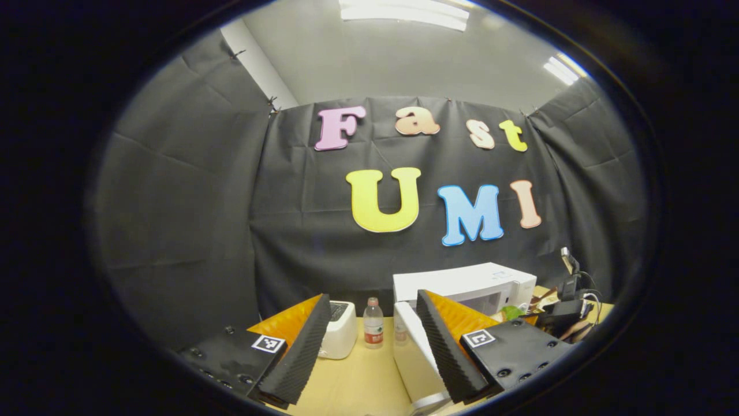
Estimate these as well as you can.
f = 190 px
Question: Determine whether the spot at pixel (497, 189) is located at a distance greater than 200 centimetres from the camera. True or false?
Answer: false

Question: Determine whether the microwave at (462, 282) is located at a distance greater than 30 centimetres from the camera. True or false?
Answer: true

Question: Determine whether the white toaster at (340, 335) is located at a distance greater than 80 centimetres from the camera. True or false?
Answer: false

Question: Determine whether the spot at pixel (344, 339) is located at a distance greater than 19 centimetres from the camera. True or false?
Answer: true

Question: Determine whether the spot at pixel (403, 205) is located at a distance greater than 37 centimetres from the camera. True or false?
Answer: true

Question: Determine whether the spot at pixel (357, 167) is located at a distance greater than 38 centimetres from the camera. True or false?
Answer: true

